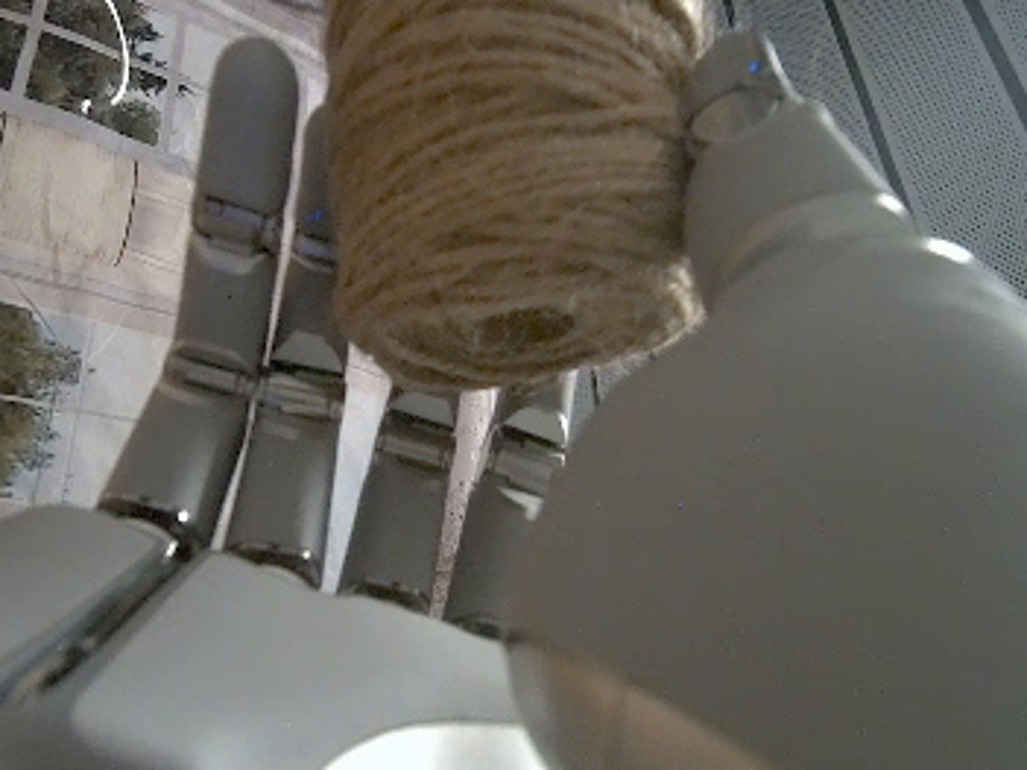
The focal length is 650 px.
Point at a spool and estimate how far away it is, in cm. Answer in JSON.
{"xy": [513, 42], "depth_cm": 8.9}
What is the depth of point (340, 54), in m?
0.103
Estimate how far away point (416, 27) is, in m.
0.092
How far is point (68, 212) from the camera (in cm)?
57.1
